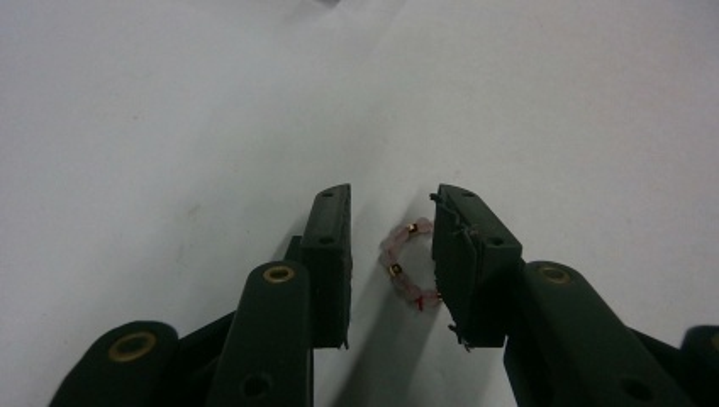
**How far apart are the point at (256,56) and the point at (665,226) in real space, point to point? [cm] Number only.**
15.5

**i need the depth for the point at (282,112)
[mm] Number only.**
132

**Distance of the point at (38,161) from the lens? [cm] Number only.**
12.2

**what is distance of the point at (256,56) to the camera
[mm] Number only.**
142

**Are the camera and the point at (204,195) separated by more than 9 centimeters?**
yes

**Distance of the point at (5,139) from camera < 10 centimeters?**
no

